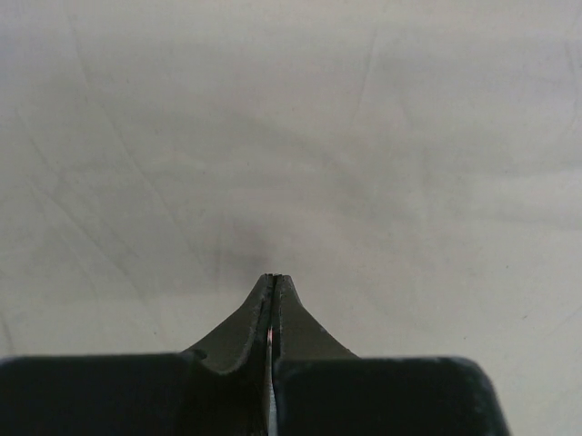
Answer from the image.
The range from the camera to pixel (x=494, y=86) is 153 mm.
Pixel (x=394, y=342) sits 199 mm from the camera.
The distance from pixel (x=189, y=283) to pixel (x=494, y=86) is 164 mm.
In camera coordinates, pixel (x=502, y=119) has a depth of 159 mm.
The distance from the camera to pixel (x=418, y=126) comes out to 155 mm.
Relative to the camera, pixel (x=192, y=219) sits at a depth of 157 mm.
